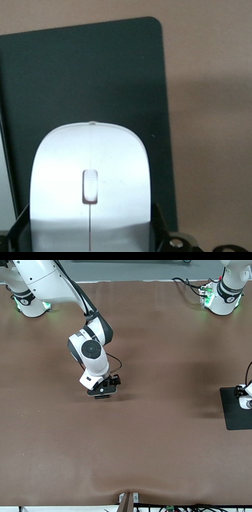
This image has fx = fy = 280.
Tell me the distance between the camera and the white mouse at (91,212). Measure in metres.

roughly 0.130 m

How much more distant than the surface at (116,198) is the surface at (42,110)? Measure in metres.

roughly 0.112 m

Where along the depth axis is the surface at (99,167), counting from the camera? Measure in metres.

roughly 0.130 m

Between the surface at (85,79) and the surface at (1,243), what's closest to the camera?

the surface at (1,243)

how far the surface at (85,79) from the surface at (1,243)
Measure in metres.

roughly 0.153 m

